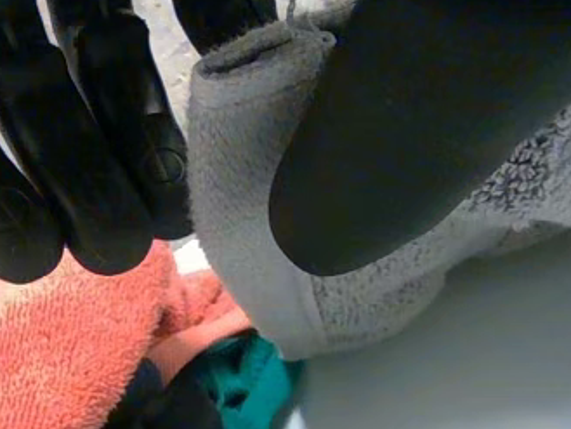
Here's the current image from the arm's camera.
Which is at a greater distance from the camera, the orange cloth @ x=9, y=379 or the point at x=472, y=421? point at x=472, y=421
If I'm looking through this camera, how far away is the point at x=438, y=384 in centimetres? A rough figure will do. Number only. 29
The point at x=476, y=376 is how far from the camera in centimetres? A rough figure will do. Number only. 28
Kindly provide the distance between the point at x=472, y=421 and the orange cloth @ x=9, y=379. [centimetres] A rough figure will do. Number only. 17
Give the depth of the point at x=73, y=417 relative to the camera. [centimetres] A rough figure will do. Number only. 19
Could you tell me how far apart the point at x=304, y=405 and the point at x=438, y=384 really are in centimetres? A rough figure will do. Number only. 6
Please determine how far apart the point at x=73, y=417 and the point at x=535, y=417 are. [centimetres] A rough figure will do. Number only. 17
